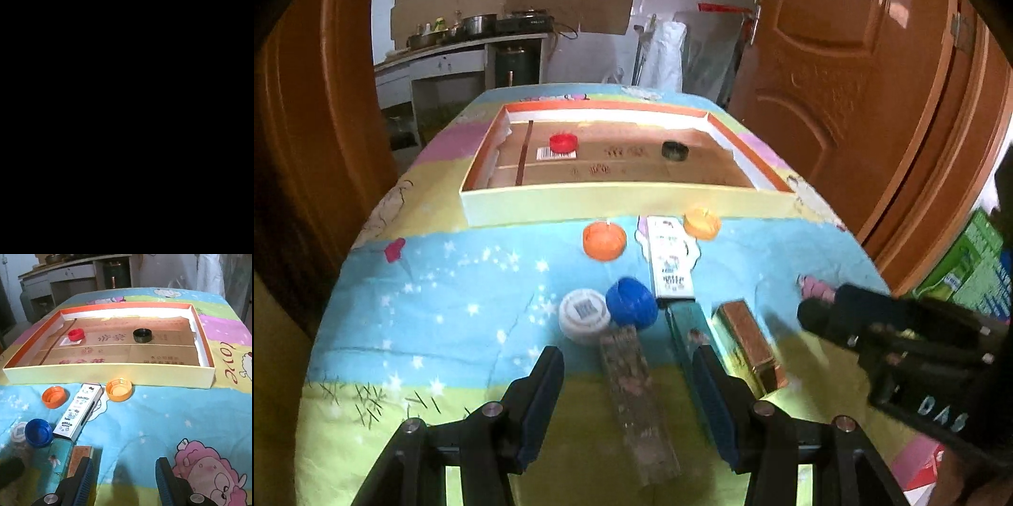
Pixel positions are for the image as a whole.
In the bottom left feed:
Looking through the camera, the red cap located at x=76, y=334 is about 33 centimetres away.
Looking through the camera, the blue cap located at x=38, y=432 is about 19 centimetres away.
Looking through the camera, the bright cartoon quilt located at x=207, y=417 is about 19 centimetres away.
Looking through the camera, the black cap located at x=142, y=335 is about 30 centimetres away.
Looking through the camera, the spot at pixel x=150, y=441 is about 17 centimetres away.
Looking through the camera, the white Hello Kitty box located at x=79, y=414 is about 20 centimetres away.
